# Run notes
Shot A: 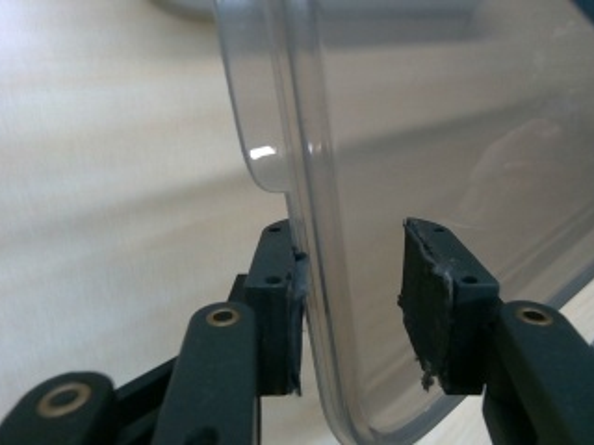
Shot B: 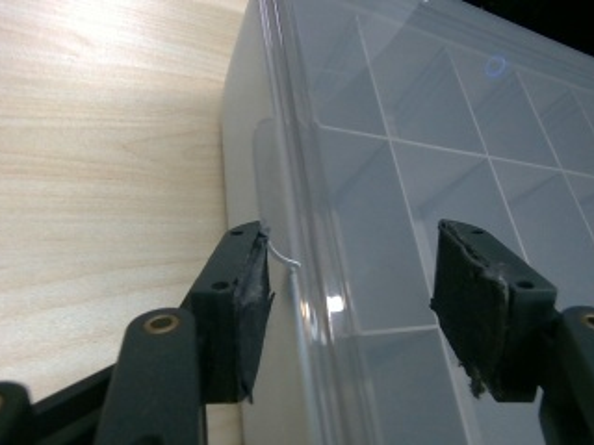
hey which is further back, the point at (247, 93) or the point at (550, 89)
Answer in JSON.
{"value": "point at (550, 89)"}
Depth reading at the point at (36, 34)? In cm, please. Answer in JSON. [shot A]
{"value_cm": 19.0}
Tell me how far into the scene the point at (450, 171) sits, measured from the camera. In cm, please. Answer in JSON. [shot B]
{"value_cm": 20.4}
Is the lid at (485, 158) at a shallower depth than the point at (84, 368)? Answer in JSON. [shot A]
{"value": false}
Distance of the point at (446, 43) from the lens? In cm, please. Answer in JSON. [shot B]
{"value_cm": 21.1}
